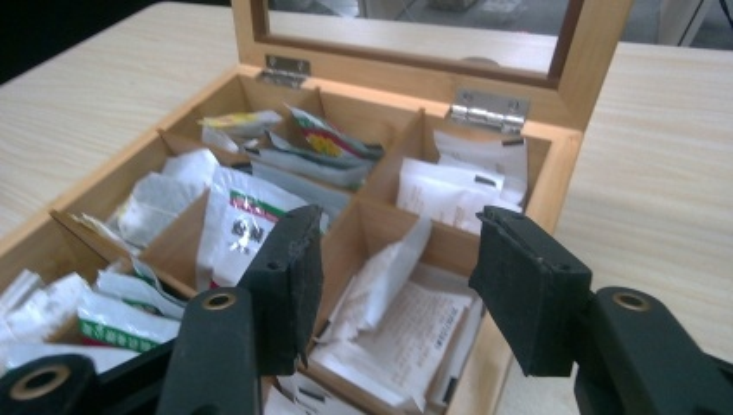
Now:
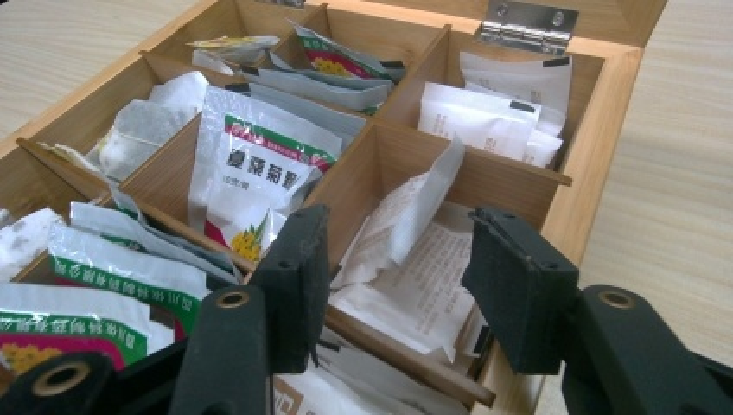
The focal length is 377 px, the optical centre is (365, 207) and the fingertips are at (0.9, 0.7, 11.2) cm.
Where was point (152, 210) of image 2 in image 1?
[166, 276]
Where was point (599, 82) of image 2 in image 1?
[546, 162]
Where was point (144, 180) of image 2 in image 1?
[159, 248]
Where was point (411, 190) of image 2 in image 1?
[388, 257]
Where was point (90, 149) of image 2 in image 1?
[110, 215]
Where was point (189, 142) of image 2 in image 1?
[198, 213]
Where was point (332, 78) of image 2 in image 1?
[322, 158]
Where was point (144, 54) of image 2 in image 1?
[161, 133]
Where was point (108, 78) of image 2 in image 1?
[128, 154]
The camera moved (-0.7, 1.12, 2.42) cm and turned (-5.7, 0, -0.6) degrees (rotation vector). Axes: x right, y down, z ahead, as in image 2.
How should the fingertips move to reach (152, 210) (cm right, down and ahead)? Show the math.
Same point in image 1: (166, 276)
Lens distortion: small
With the camera's turn undone = (166, 276) rotated by (5.7, 0, 0.6) degrees = (168, 236)
Disparity in y = 236 - 210 = 26 px
Pixels from centre = 236 - 207 = 29 px
Depth = (focal length * move down - pixels from centre * move ahead) / disparity = (377 * 1.12 - 29 * 2.42) / 26 = (422.24 - 70.18) / 26 = 352.06 / 26 = 13.5 cm
Right of the camera = (x - centre x) * depth / focal length = (152 - 365) * 13.5 / 377 = -7.6 cm
Down from the camera = (y - centre y) * depth / focal length = (210 - 207) * 13.5 / 377 = 0.1 cm
From the fingertips = (right, down, depth) - fingertips = (-7.6, 0.1, 13.5) - (0.9, 0.7, 11.2) = (-8.5, -0.6, 2.3) cm
Would the fingertips close on that exact spot? no
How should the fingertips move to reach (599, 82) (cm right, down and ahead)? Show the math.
Same point in image 1: (546, 162)
Lens distortion: small
With the camera's turn undone = (546, 162) rotated by (5.7, 0, 0.6) degrees = (550, 125)
Disparity in x = 550 - 599 = -49 px
Pixels from centre = 550 - 365 = 185 px
Depth = (focal length * move right - pixels from centre * move ahead) / disparity = (377 * (-0.7) - 185 * 2.42) / (-49) = (-263.9 - 447.7) / (-49) = -711.6 / (-49) = 14.5 cm
Right of the camera = (x - centre x) * depth / focal length = (599 - 365) * 14.5 / 377 = 9.0 cm
Down from the camera = (y - centre y) * depth / focal length = (82 - 207) * 14.5 / 377 = -4.8 cm
From the fingertips = (right, down, depth) - fingertips = (9.0, -4.8, 14.5) - (0.9, 0.7, 11.2) = (8.1, -5.5, 3.3) cm
Would the fingertips close on that exact spot? no
